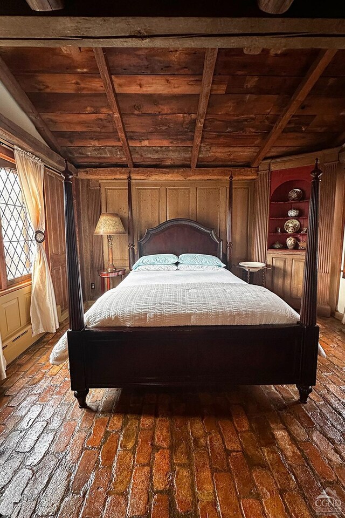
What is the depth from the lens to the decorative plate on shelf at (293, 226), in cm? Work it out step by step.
Edge pixels: (283, 226), (300, 226)
Real span across the line of sight ≈ 28.3 cm
Span in the image = 300 − 283 = 17 px
Focal length ≈ 240 px
Depth = focal length × real span ÷ span in the image = 240 × 28.3 ÷ 17 = 399.5 cm
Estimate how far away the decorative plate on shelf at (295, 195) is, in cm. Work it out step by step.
Edge pixels: (287, 194), (303, 194)
Real span across the line of sight ≈ 26.5 cm
Span in the image = 303 − 287 = 16 px
Depth = focal length × real span ÷ span in the image = 240 × 26.5 ÷ 16 = 397.5 cm
